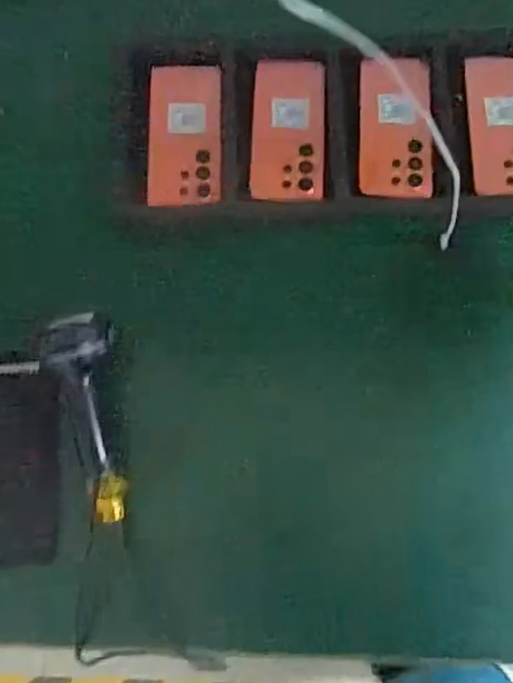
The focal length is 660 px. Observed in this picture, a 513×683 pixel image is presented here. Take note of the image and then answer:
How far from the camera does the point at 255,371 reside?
73.1 cm

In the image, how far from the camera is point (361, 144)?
2.232 ft

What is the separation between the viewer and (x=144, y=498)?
0.72 m

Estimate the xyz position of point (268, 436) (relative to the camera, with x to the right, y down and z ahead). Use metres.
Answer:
(0.014, 0.105, 0.737)

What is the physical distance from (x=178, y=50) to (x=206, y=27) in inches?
1.53

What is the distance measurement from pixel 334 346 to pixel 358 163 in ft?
0.65

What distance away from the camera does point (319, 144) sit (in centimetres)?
67.8

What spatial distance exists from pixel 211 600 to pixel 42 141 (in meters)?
0.51

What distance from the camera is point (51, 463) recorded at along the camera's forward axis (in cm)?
68.9

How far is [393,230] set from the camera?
2.235 ft

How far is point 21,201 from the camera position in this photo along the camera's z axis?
2.203 ft

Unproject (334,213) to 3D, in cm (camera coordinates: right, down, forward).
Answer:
(8.3, -13.5, 68.0)

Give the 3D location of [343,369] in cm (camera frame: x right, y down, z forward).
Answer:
(9.6, 3.0, 72.6)

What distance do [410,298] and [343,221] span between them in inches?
4.32

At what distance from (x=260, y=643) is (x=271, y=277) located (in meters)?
0.39

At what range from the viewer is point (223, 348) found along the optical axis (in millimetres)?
725

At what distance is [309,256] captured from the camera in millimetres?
701

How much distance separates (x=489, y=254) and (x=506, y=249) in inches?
0.73
